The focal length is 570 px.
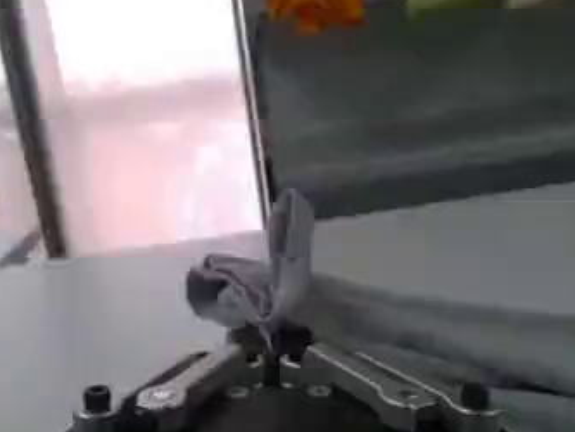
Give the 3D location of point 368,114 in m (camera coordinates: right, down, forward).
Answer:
(0.213, -0.271, 1.540)

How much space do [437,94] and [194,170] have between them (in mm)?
733

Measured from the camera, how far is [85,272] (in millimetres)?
593

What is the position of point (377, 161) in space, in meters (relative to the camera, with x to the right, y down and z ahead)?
(0.183, -0.114, 1.200)

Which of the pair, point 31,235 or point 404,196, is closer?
point 31,235

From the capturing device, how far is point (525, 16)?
1511 mm

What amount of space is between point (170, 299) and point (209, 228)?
4.235ft

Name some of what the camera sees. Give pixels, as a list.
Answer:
- pinched grey cloth [263, 272]

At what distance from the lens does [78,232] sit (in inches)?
70.43

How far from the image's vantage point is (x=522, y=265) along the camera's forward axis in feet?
1.583

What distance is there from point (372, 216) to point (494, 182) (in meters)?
1.038

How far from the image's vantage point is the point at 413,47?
1501mm

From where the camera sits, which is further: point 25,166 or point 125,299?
point 25,166

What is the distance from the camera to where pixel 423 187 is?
1.565 m

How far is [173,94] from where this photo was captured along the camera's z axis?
1.668m

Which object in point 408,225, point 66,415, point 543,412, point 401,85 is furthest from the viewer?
point 401,85

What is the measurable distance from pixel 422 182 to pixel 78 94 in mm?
1036

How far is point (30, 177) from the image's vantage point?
5.641 feet
